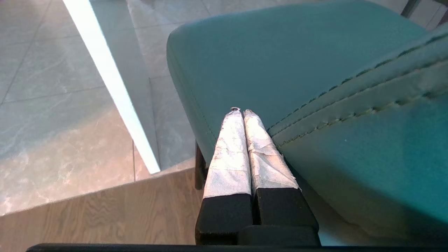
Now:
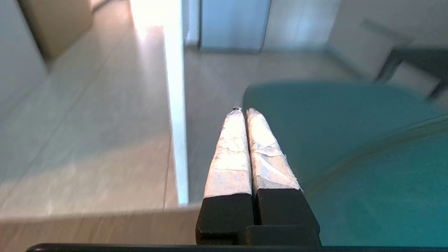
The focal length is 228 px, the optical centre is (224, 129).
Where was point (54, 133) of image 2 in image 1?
out of view
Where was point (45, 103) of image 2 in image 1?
out of view
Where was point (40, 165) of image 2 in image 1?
out of view
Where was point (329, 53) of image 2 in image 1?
out of view
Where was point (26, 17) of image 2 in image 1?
out of view
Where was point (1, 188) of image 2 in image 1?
out of view
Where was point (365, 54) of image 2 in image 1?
out of view
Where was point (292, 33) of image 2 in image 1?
out of view
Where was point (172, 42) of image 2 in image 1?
out of view
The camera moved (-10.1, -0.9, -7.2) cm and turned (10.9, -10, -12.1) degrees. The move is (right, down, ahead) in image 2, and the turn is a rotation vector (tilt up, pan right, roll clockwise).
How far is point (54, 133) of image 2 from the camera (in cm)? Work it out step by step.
In image 1: out of view, so can't triangulate
Depth: about 117.3 cm
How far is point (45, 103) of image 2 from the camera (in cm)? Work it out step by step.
In image 1: out of view, so can't triangulate
Depth: about 136.8 cm
